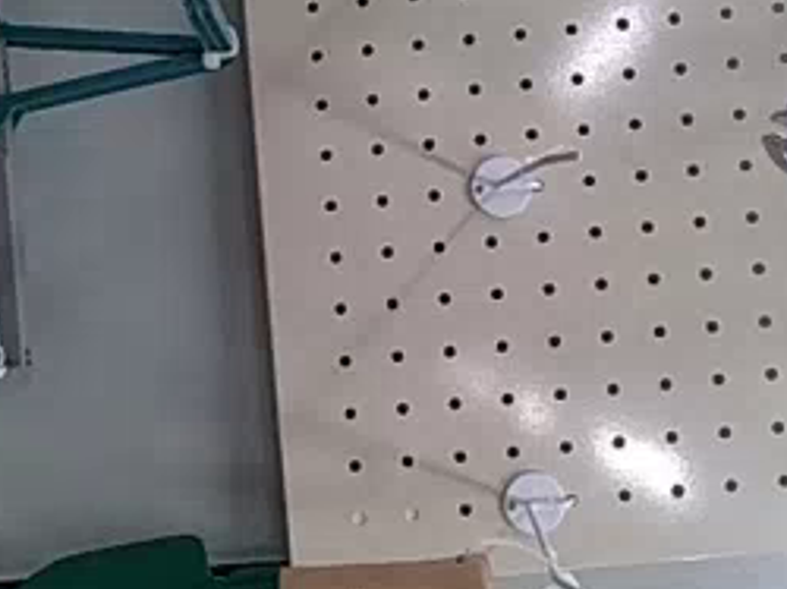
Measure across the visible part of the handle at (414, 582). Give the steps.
Physical size ~ 8.7 cm
Endpoints: (280, 588), (488, 579)
Size in pixels = sqrt((488 - 280)**2 + (588 - 579)**2) = 208 px
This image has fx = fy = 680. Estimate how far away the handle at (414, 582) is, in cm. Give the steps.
Depth = focal length * physical size / size in pixels = 680 * 8.7 / 208 = 28.4 cm
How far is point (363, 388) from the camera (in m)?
0.38
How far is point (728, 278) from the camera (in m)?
0.37
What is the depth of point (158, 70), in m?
0.32
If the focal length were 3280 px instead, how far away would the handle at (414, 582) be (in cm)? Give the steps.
Depth = focal length * physical size / size in pixels = 3280 * 8.7 / 208 = 137.2 cm
